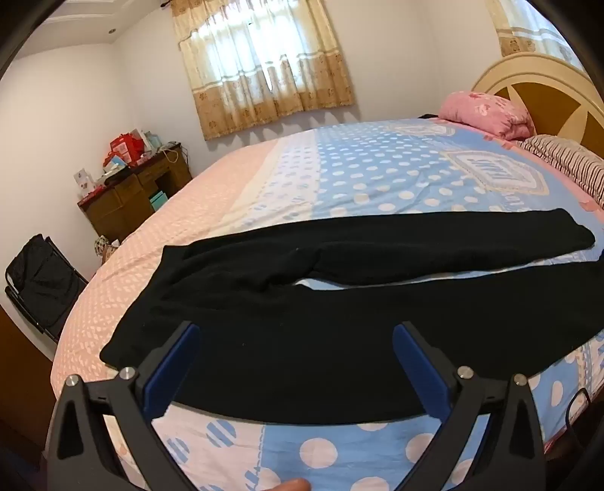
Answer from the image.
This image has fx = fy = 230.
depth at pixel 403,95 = 164cm
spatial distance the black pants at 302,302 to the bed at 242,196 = 42cm
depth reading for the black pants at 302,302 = 25cm
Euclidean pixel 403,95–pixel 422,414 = 246cm
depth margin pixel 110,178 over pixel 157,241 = 81cm
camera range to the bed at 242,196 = 58cm
